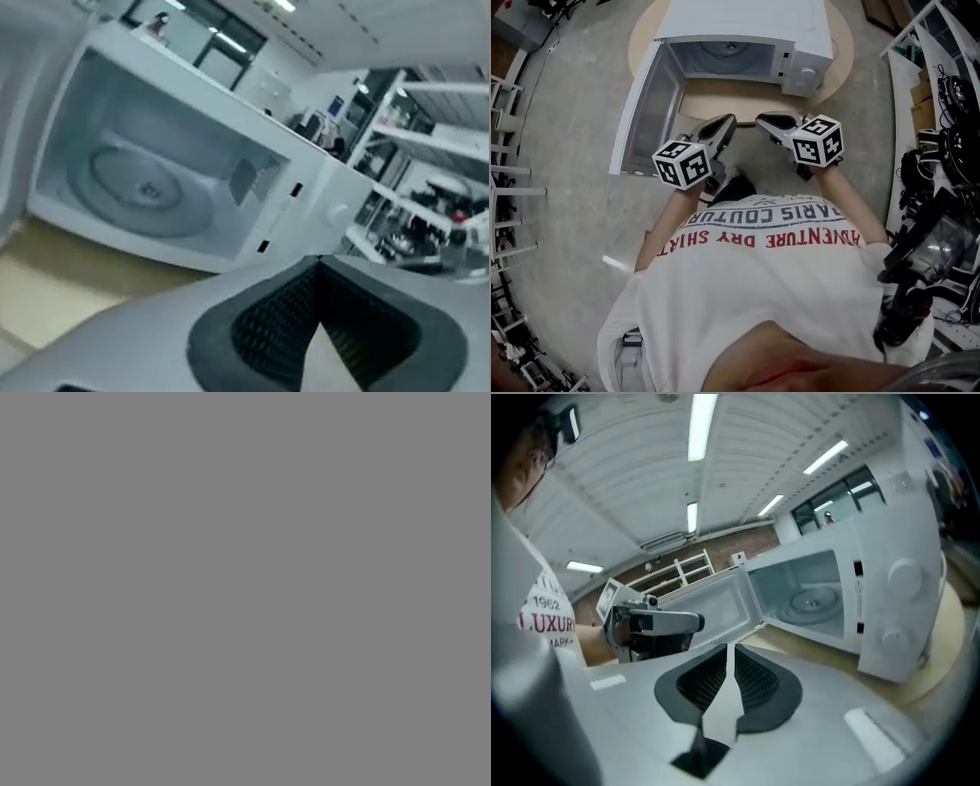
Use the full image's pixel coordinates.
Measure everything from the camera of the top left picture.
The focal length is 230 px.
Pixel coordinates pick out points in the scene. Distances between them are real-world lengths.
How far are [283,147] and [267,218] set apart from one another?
0.368ft

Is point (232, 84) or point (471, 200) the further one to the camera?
point (232, 84)

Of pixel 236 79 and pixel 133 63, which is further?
pixel 236 79

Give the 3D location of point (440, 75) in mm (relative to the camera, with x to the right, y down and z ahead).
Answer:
(5549, -3360, 4435)

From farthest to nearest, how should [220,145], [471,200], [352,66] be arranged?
[352,66]
[471,200]
[220,145]

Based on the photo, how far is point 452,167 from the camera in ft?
3.994

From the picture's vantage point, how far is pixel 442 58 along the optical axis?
1679mm

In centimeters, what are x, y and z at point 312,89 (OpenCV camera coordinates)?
(148.4, -242.7, 472.4)

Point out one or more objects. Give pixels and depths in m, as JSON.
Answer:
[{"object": "plate", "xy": [143, 188], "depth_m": 0.443}]

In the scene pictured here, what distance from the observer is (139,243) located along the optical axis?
325 mm

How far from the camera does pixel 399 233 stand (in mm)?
1278

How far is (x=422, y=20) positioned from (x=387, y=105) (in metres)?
1.406

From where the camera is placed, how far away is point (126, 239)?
319mm

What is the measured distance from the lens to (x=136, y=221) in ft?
1.151

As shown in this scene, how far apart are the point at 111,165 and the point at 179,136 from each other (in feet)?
0.544

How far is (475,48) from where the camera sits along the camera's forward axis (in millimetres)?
1224

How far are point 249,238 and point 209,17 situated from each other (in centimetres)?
538.0

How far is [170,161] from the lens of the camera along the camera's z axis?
57.5 centimetres
